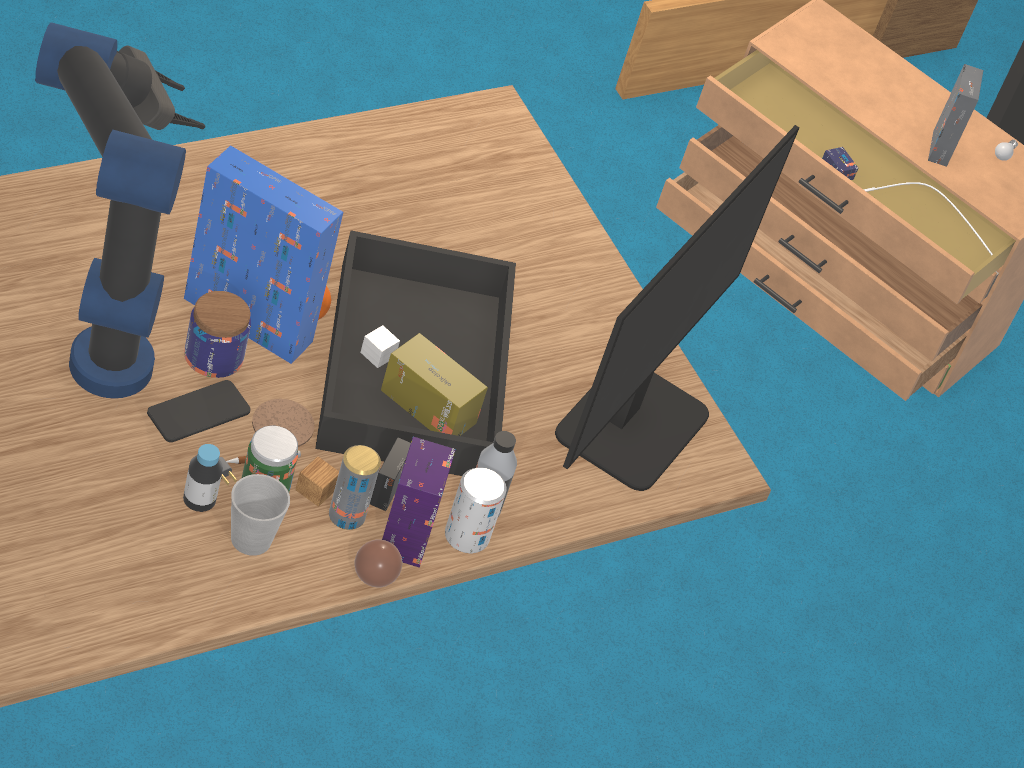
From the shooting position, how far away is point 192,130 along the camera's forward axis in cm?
526.6

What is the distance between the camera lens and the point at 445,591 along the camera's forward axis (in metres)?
4.64

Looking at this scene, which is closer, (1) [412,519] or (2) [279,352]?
(1) [412,519]

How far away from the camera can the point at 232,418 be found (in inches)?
147.95

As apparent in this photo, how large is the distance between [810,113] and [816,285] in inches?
13.72

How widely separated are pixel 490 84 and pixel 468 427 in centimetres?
185.3

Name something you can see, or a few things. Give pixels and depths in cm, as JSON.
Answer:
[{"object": "coaster", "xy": [285, 418], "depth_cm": 378.3}, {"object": "monitor", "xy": [653, 331], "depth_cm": 364.8}]

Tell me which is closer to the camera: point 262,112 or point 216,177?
point 216,177

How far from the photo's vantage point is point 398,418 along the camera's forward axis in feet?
12.57

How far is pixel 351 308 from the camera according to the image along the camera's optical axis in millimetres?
3955

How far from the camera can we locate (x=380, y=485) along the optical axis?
368.0 cm

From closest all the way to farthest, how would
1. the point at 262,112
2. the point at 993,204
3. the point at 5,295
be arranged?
the point at 5,295, the point at 993,204, the point at 262,112

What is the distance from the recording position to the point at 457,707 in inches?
176.35

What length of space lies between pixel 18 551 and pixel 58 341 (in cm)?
38.9

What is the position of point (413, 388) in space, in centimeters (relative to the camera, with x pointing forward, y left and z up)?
(380.3, 14.5, -0.7)

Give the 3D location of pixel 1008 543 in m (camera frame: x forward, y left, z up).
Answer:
(5.006, -0.961, -0.309)

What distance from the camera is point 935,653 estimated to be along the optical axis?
15.707ft

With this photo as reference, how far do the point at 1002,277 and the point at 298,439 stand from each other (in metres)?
1.77
